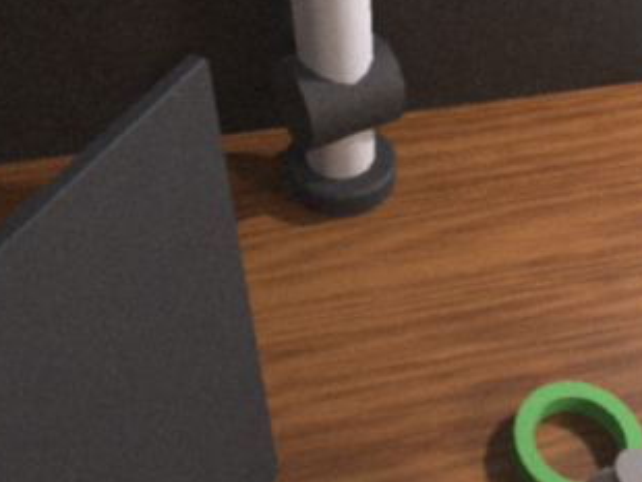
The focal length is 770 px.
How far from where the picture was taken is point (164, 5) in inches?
30.96

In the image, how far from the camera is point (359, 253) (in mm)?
792

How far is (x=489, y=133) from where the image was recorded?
2.980ft

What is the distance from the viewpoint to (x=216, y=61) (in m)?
0.84

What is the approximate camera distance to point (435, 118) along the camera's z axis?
0.93 m

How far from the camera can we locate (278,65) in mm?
750

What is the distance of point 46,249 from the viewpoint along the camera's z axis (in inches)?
9.85
